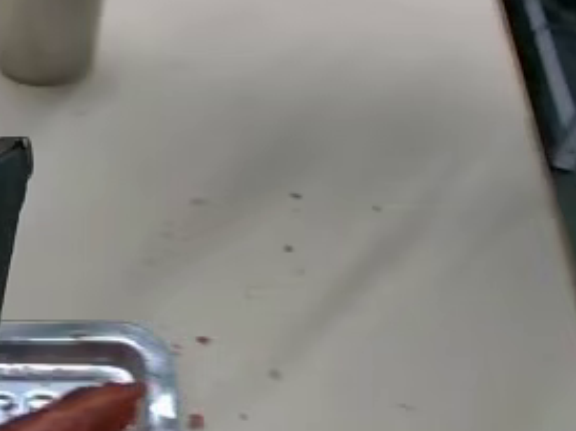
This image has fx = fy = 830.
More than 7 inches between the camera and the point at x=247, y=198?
yes
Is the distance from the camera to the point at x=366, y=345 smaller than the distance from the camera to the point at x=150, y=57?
yes
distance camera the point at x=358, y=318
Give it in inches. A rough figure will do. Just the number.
11
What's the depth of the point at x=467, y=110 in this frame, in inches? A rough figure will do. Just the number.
16
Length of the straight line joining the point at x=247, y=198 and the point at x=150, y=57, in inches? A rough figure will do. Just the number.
4
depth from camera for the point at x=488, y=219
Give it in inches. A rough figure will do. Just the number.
13
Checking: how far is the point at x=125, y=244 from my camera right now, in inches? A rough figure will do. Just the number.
12
